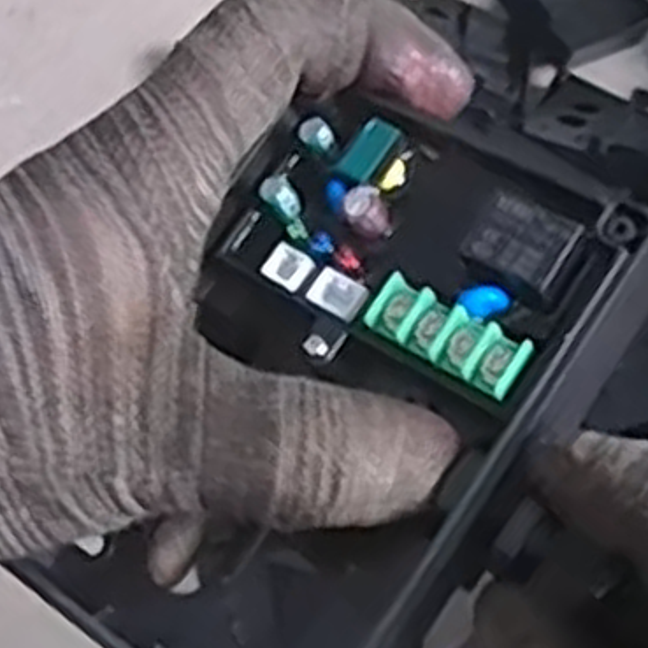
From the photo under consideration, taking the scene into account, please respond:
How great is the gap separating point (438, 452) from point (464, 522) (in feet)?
0.046

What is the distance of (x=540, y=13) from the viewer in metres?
0.843

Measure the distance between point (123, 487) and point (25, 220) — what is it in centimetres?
5.3

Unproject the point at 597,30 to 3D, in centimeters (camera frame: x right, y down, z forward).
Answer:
(18.7, -20.0, 84.9)

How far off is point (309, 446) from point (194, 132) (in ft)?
0.219

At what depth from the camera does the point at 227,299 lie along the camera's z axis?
28.9 cm

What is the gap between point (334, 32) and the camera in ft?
0.826

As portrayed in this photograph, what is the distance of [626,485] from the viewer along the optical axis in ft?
0.675

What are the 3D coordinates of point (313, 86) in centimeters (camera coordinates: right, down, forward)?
(-0.2, -5.0, 26.2)

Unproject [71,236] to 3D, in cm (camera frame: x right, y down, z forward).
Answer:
(-4.7, -1.6, 22.9)

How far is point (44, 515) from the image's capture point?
22.4 centimetres

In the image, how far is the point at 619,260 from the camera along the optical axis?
9.14 inches

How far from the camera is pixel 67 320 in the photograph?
0.223 metres

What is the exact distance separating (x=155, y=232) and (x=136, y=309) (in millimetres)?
16

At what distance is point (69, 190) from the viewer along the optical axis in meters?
0.233

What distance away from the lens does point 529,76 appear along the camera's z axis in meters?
0.852
